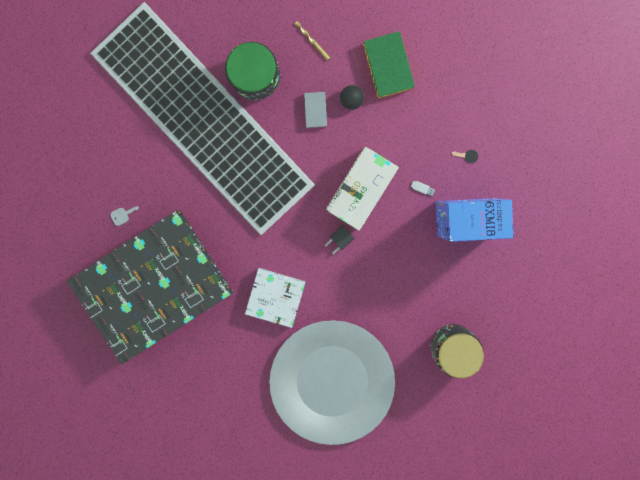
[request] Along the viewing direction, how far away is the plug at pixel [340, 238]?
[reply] Depth: 1.79 m.
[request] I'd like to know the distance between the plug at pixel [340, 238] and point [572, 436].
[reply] I'd say 0.55 m.
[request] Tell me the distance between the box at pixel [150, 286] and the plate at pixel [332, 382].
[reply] Just about 0.36 m.
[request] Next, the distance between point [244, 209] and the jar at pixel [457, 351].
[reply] I get 0.44 m.
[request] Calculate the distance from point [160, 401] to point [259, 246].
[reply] About 0.33 m.
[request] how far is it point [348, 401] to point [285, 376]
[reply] 0.12 m or so.
